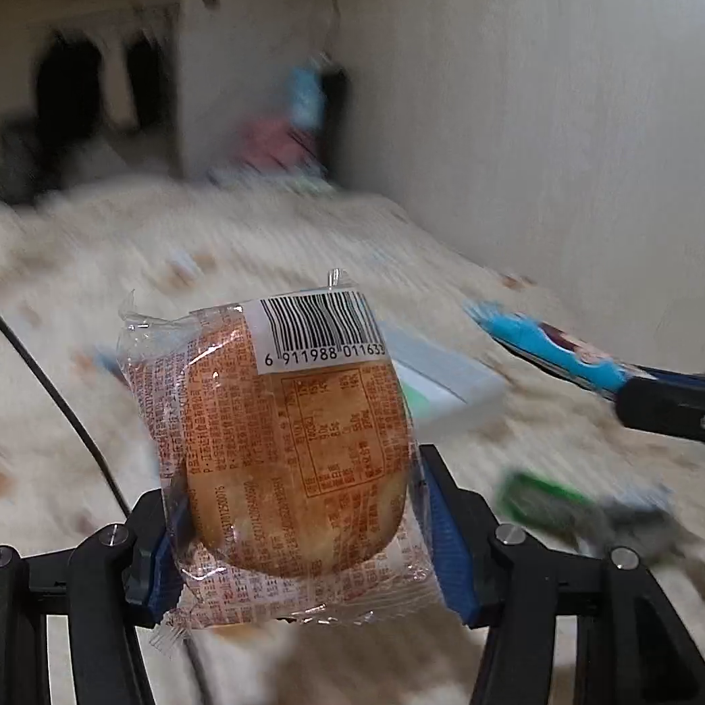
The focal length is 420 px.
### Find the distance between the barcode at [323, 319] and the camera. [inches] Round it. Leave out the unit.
4

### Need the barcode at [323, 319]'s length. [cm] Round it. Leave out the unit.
3

